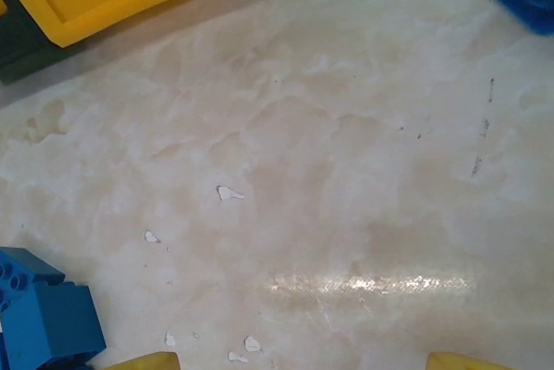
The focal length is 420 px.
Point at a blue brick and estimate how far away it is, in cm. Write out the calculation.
Pixel: (51, 324)
Endpoints: (35, 283), (58, 363)
Size in pixels = sqrt((58 - 35)^2 + (363 - 283)^2) = 83 px
Physical size: about 4.2 cm
Distance = focal length * physical size / size in pixels = 420 * 4.2 / 83 = 21.3 cm
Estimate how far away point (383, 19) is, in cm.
18.2
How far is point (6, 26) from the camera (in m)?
0.236
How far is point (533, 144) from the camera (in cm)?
15.0
